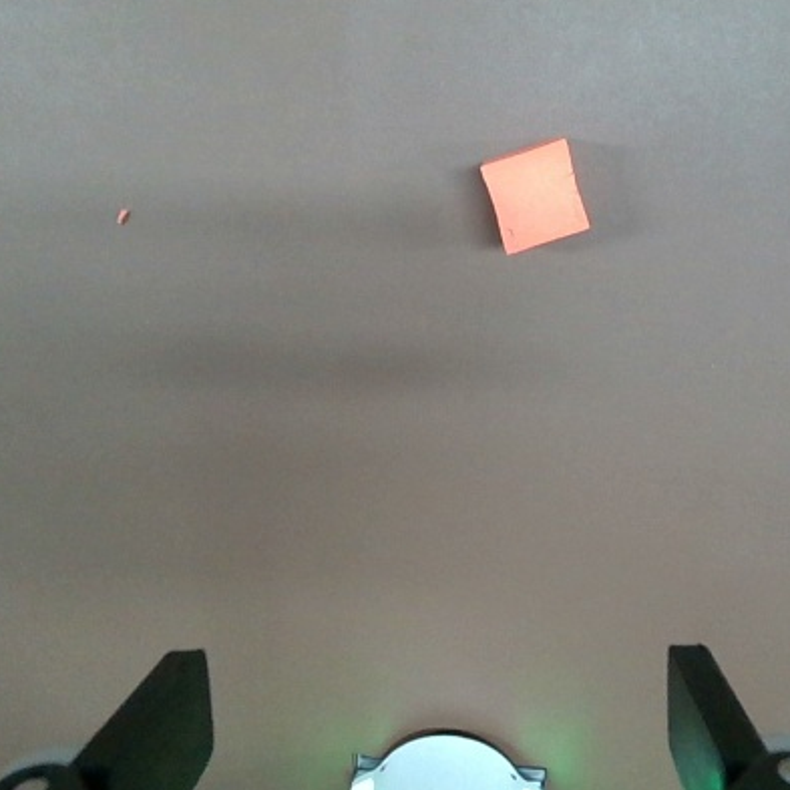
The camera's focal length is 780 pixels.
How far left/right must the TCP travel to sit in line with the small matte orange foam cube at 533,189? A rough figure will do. 4cm to the right
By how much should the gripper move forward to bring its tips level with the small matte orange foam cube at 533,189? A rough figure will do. Approximately 40cm
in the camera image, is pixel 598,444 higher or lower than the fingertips Higher
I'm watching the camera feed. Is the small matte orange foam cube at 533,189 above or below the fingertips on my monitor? Above
